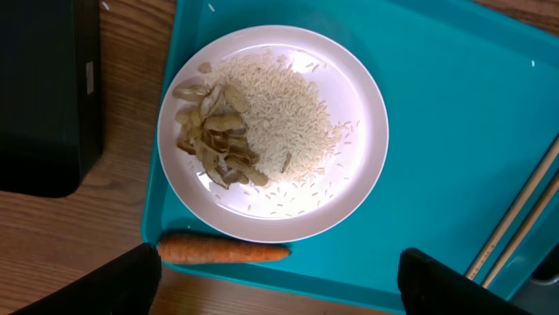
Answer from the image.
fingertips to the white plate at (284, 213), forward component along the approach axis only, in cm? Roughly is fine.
Approx. 15 centimeters.
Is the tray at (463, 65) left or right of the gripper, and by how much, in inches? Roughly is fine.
Right: 6 inches.
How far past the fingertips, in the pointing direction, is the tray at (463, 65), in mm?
Approx. 171 millimeters.
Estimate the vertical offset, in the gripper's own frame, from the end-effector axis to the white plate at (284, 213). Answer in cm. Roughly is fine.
Down: 10 centimeters.
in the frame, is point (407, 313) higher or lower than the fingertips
Lower.
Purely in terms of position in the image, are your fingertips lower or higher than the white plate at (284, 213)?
Lower.
